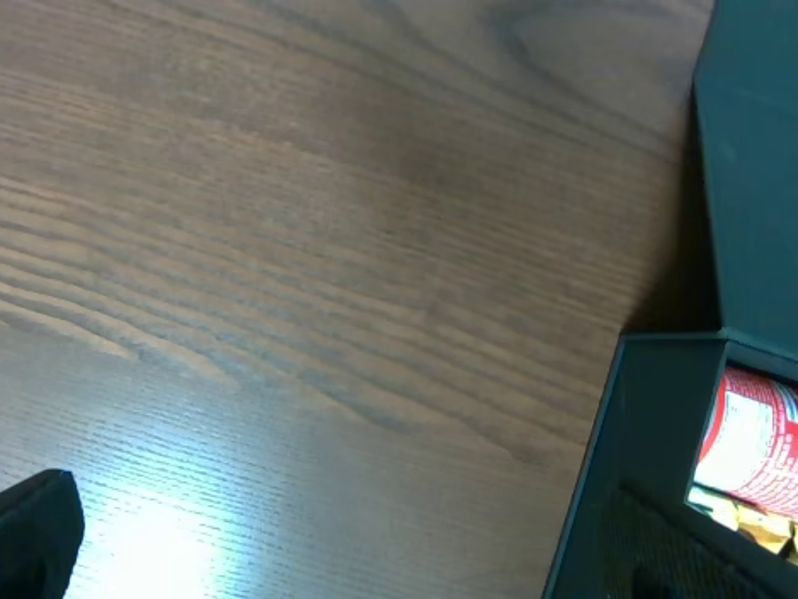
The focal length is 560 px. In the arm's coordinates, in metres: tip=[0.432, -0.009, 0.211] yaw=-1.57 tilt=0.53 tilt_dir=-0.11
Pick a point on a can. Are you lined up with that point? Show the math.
Can: at (786, 453)
Spot straight below the gripper: (308, 395)
Error right in the image: about 0.219 m
Error up in the image: about -0.020 m
Image right, in the arm's axes = (cos(yaw), sin(yaw)) = (cos(-1.57), sin(-1.57)) = (0.001, -1.000)
Image up, in the arm's axes = (-sin(yaw), cos(yaw)) = (1.000, 0.001)
Move = error right * image right + error up * image up = 0.219 * (0.001, -1.000) + (-0.020) * (1.000, 0.001) = (-0.020, -0.219) m
Target = tip + move = (0.432, -0.009) + (-0.020, -0.219) = (0.412, -0.228) m
Distance to move = sqrt((-0.020)^2 + (-0.219)^2) = 0.220 m
Lined up (within 0.02 m)? 0.220 >= 0.02, so no
